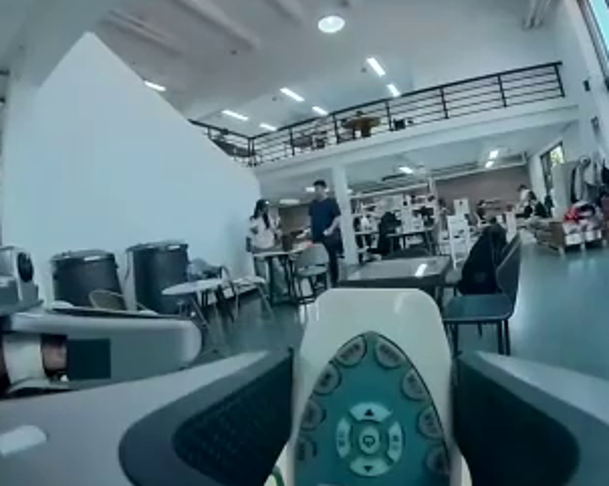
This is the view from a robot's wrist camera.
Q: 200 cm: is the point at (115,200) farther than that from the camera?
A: Yes.
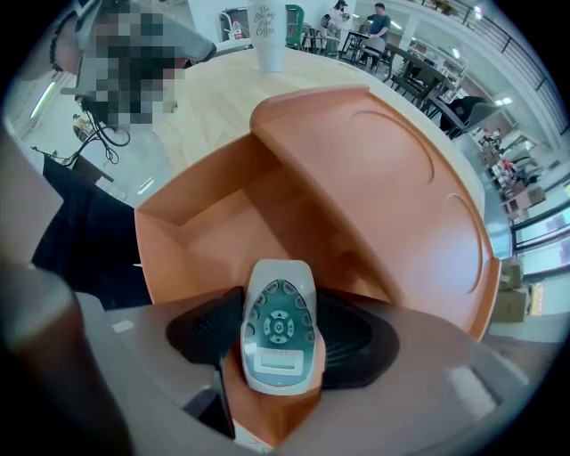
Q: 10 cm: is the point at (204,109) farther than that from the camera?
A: Yes.
